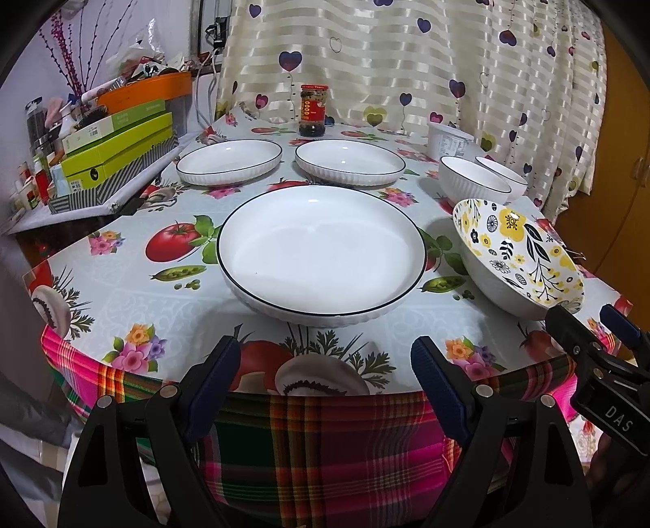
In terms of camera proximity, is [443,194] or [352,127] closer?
[443,194]

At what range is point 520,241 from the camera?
0.246 m

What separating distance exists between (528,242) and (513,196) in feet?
0.548

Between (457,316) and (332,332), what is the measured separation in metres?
0.108

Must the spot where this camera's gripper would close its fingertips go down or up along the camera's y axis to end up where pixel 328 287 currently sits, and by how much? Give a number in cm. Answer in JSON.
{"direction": "up", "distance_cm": 2.3}

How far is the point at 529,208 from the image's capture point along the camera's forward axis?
391 mm

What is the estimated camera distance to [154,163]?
17.26 inches

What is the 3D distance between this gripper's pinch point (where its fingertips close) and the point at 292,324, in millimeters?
52

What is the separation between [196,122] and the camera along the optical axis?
64.1cm

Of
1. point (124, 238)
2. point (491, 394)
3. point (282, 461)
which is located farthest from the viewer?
point (124, 238)

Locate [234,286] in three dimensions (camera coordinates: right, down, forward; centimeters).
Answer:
(-5.9, 0.9, 16.0)

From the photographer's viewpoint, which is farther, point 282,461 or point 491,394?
point 282,461

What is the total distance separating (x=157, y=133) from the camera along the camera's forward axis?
1.394ft

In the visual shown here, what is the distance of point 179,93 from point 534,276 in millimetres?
882

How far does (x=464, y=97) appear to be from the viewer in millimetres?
567

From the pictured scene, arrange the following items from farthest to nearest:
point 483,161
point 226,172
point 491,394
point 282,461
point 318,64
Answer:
point 318,64 → point 483,161 → point 226,172 → point 282,461 → point 491,394

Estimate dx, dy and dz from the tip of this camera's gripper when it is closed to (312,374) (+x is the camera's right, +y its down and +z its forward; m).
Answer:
(-0.006, 0.029, 0.018)

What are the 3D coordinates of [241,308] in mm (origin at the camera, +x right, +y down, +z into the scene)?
(-63, 28, 184)

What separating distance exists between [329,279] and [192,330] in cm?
11.6

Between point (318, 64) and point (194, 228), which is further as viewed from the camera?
point (318, 64)

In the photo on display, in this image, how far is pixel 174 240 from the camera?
239mm

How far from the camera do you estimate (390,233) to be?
243 mm

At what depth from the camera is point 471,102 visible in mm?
547

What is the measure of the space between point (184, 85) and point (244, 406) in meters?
0.807

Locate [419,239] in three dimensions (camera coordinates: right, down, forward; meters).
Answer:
(0.086, -0.030, 0.210)

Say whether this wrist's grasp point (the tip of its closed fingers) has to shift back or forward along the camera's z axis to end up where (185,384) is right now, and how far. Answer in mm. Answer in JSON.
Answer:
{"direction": "back", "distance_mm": 59}

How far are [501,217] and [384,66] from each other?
59.8cm
